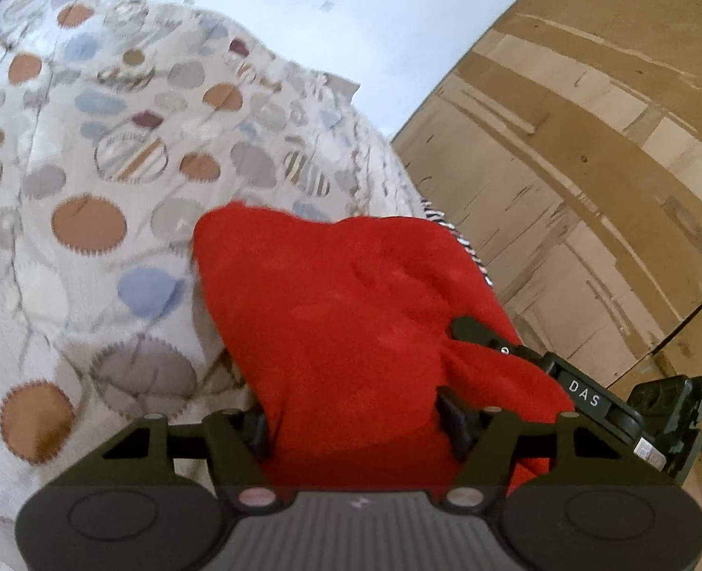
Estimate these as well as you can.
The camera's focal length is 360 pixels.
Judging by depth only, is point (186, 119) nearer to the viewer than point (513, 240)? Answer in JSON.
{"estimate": true}

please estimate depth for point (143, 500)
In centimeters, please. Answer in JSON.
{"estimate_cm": 5}

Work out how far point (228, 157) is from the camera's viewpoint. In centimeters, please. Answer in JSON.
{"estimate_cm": 36}

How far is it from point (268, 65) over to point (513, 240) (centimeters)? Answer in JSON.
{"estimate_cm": 76}

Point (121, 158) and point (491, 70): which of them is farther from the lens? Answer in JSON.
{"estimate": "point (491, 70)"}

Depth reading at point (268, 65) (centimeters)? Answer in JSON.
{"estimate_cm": 53}

